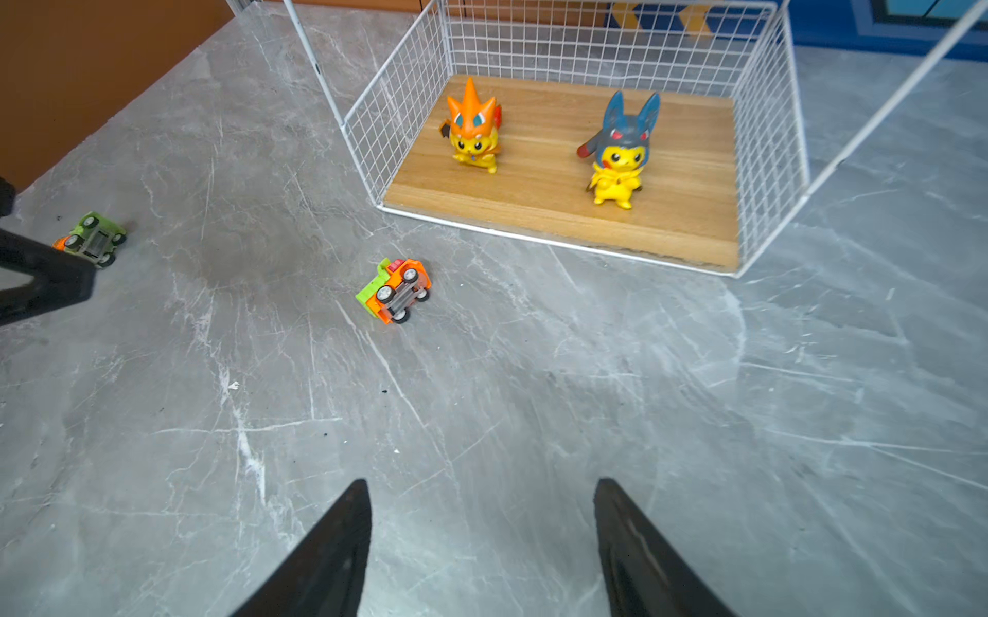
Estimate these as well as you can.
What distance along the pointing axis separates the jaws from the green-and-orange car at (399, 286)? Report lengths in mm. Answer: 168 mm ahead.
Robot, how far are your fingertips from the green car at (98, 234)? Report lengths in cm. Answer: roughly 43.4 cm
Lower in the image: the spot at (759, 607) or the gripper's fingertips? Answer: The spot at (759, 607) is lower in the image.
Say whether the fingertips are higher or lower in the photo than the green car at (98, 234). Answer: In the photo, the fingertips appear lower than the green car at (98, 234).
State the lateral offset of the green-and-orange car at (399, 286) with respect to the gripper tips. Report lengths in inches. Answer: For the green-and-orange car at (399, 286): 2.2 in to the left.
